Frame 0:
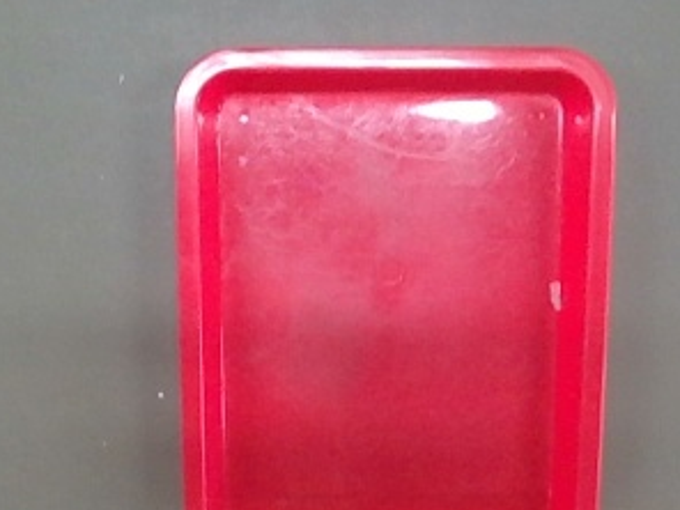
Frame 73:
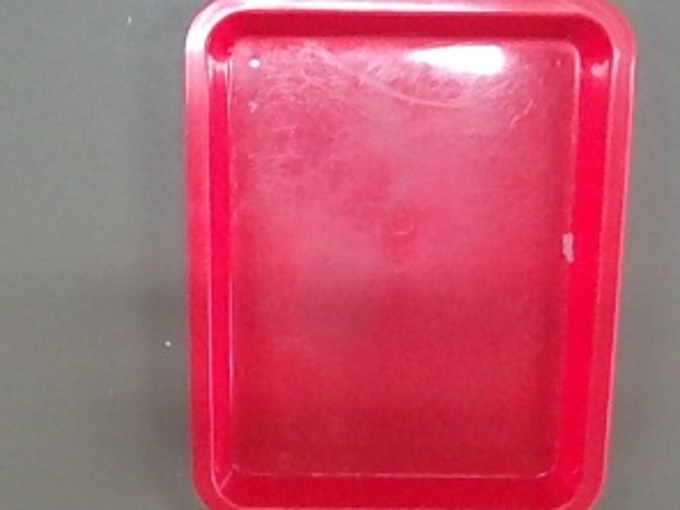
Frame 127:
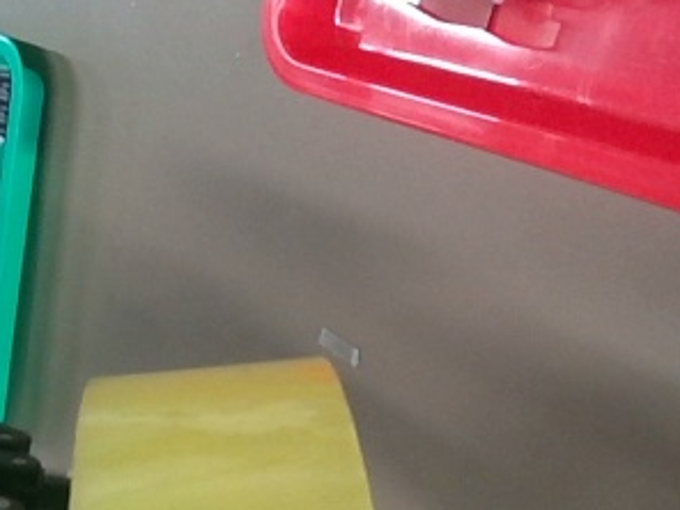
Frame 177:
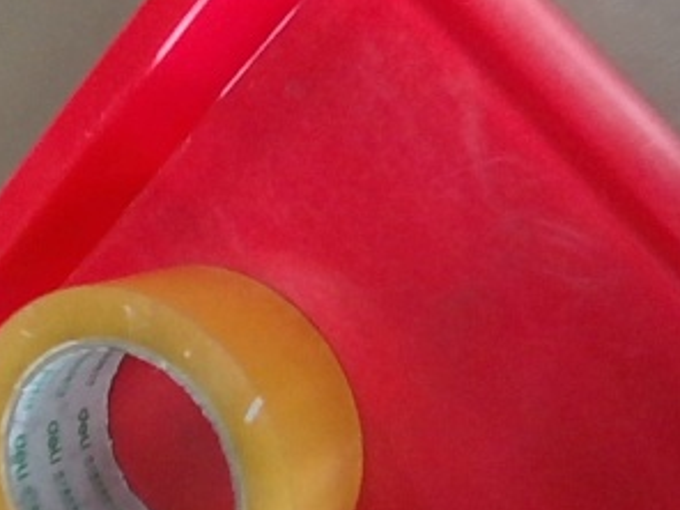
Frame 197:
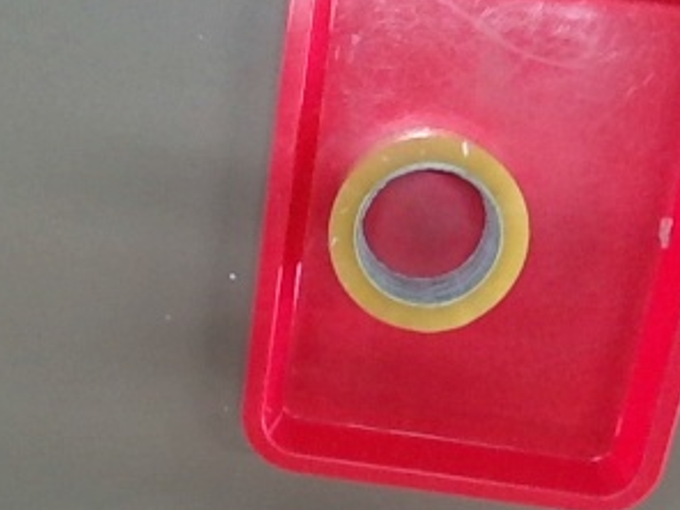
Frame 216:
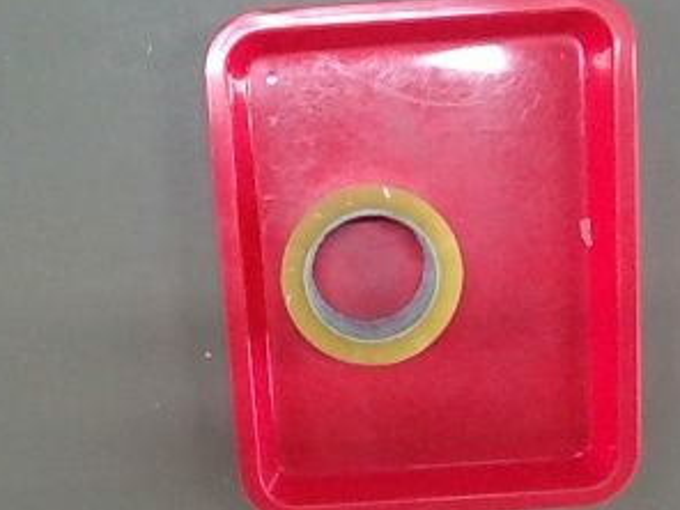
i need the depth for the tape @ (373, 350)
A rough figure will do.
55 cm

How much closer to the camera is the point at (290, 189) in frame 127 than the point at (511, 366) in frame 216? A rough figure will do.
14 cm

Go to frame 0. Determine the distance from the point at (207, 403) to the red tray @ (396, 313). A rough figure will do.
13 cm

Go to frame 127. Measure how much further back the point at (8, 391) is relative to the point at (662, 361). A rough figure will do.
36 cm

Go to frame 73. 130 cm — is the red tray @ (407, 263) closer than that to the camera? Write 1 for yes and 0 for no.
1

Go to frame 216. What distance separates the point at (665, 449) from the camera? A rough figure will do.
61 cm

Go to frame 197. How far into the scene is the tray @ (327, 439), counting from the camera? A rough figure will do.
57 cm

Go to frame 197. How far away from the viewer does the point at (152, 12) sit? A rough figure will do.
52 cm

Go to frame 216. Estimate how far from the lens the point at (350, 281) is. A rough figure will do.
59 cm

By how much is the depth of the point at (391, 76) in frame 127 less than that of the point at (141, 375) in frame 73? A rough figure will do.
18 cm

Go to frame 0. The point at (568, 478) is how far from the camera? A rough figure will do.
57 cm

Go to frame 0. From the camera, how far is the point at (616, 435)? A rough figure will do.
59 cm

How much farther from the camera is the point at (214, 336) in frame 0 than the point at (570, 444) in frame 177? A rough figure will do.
32 cm

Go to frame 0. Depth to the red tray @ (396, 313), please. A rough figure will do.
57 cm

